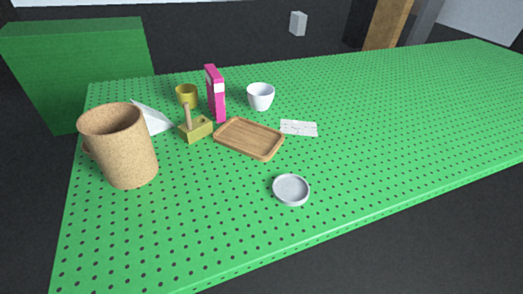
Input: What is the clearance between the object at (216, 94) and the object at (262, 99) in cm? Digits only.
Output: 6.8
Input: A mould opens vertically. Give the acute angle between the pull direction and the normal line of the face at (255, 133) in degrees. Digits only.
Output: 0
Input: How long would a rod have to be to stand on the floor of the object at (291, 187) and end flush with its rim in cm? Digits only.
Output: 0.8
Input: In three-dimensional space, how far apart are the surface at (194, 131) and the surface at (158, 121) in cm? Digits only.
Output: 8.5
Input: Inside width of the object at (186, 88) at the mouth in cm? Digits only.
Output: 4.9
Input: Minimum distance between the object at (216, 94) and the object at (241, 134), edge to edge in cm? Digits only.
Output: 0.9
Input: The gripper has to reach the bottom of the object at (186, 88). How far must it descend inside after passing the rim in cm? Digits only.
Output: 3.7
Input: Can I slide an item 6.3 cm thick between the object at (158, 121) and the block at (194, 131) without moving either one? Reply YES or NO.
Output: NO
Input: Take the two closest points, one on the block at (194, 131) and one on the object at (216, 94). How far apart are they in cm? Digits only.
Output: 2.7
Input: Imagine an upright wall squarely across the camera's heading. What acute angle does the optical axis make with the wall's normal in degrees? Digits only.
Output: 42
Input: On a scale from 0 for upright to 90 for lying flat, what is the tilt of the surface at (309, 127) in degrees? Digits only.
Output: 90
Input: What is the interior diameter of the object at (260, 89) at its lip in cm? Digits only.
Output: 6.5
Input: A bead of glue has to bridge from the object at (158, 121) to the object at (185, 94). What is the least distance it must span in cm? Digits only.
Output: 4.6
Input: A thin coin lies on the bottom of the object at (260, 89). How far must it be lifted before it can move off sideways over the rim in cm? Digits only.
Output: 4.3
